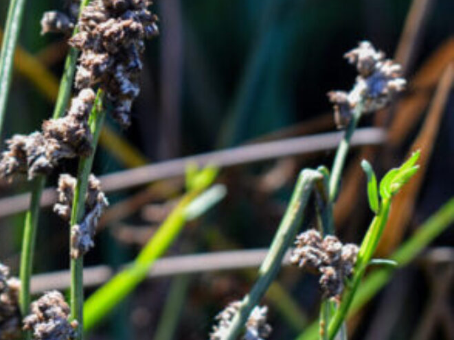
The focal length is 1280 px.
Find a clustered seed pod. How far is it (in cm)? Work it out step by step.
Pixel: (51, 141)
Endpoints: (3, 175), (95, 98)
Span in pixels = √((95 - 3)² + (175 - 98)²) = 120 px
True span ≈ 1.9 cm
Depth = focal length × true span / span in pixels = 1280 × 1.9 / 120 = 20.3 cm
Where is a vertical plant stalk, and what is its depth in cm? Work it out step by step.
Pixel: (343, 152)
Endpoints: (330, 200), (360, 100)
Span in pixels = √((360 - 330)² + (200 - 100)²) = 104 px
True span ≈ 1.9 cm
Depth = focal length × true span / span in pixels = 1280 × 1.9 / 104 = 23.4 cm
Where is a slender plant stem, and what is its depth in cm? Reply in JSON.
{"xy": [360, 266], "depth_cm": 21.5}
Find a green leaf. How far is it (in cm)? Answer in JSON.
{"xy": [371, 187], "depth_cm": 21.4}
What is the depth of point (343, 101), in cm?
23.4
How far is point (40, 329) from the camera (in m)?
0.199
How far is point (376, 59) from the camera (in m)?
0.238
